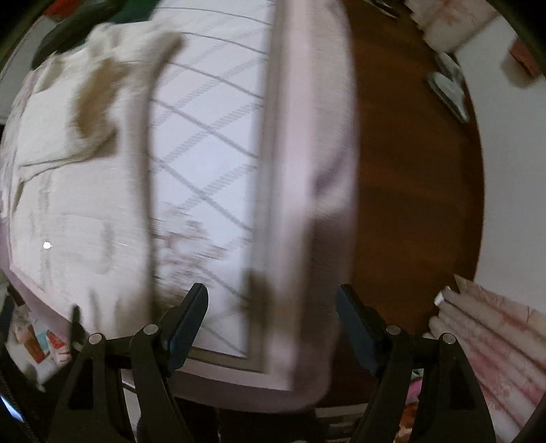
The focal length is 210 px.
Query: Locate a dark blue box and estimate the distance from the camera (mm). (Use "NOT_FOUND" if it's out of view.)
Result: NOT_FOUND
Query: What distance separates the bed cover seen at [212, 143] from the camera? In mm, please. (Use "NOT_FOUND" if it's out of view.)
Result: Maybe 164 mm.
Query: Give the depth of the spot at [399, 84] relative to the camera. In mm, please.
Result: The depth is 151 mm.
